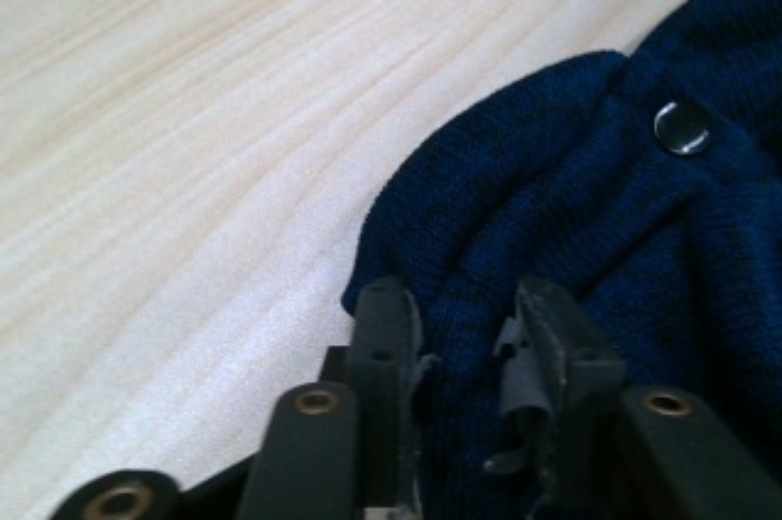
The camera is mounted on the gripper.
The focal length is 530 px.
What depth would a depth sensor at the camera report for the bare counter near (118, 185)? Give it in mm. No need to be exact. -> About 131 mm
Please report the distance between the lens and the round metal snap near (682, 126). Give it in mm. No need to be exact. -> About 97 mm
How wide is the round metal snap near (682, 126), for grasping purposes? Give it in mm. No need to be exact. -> About 10 mm
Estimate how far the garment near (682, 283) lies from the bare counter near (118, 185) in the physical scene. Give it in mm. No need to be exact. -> About 128 mm
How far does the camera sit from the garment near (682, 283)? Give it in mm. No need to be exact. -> About 88 mm
